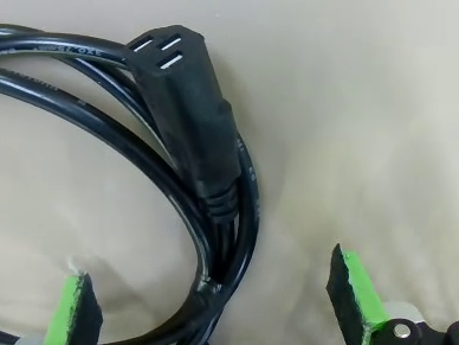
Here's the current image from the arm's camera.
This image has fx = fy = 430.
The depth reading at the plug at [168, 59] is 0.095m.
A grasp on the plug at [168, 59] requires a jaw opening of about 0.019m.
